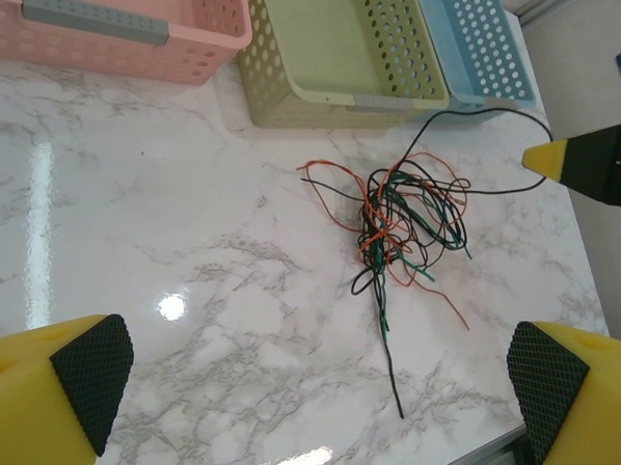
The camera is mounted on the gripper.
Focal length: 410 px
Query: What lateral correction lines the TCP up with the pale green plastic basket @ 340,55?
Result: Right 1.9 cm
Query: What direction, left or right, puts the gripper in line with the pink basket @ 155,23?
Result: Left
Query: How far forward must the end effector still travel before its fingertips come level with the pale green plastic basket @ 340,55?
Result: 44.3 cm
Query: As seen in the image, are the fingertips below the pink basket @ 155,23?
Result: Yes
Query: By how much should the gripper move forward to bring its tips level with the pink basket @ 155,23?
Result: 21.9 cm
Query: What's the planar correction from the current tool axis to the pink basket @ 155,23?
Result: Left 11.0 cm, then up 5.4 cm
